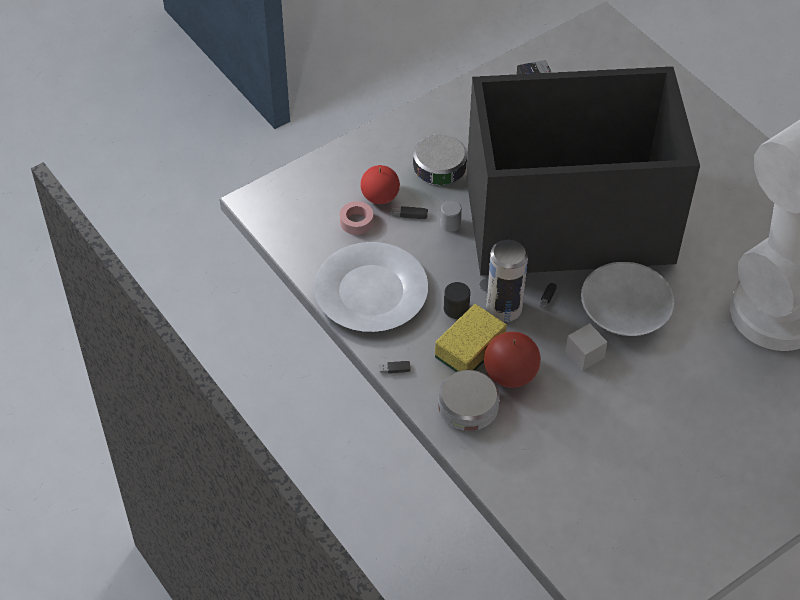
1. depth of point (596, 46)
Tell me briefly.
The camera is 2.58 metres from point (596, 46).
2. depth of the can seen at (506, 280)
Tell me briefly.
The camera is 2.14 metres from the can seen at (506, 280).
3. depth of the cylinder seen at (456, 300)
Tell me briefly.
The camera is 2.19 metres from the cylinder seen at (456, 300).
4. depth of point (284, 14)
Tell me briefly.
The camera is 3.89 metres from point (284, 14).
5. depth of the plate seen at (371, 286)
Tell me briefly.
The camera is 2.26 metres from the plate seen at (371, 286).
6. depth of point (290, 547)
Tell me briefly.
The camera is 1.87 metres from point (290, 547).
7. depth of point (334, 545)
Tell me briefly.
That's 1.74 metres.
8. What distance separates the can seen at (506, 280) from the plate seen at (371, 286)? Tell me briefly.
Around 0.23 metres.
